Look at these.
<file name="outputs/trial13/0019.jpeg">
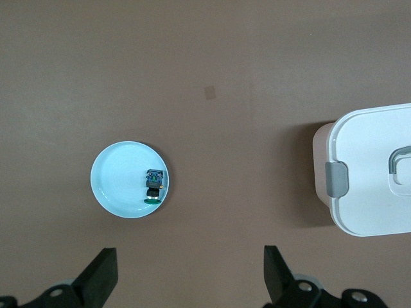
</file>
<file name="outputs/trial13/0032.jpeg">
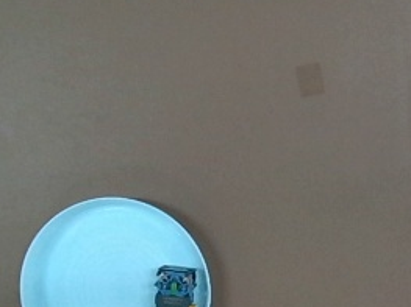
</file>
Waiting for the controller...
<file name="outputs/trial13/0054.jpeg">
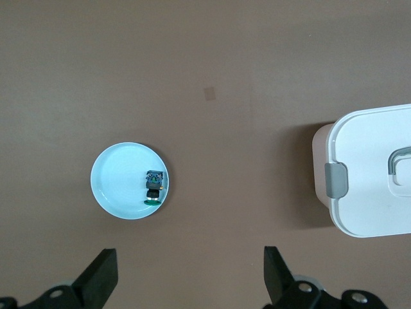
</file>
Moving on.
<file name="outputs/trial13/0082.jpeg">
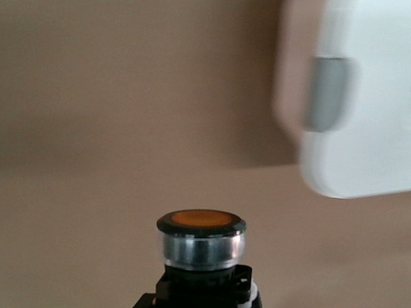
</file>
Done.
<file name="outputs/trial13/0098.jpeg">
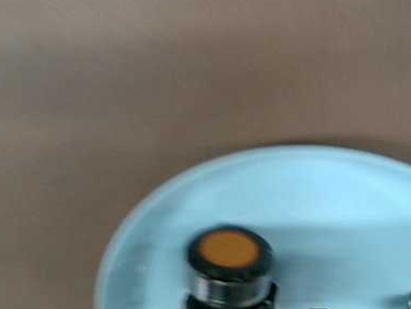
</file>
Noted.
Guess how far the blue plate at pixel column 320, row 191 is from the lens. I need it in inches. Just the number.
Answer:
6.4
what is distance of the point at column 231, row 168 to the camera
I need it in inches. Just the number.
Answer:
6.4
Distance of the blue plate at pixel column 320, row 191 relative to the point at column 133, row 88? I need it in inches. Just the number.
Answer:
3.4
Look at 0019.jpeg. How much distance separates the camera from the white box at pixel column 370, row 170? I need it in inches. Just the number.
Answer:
17.4
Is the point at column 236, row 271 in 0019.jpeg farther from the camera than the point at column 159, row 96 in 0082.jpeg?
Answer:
yes
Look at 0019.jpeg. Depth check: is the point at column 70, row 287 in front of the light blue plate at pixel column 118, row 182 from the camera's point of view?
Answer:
yes
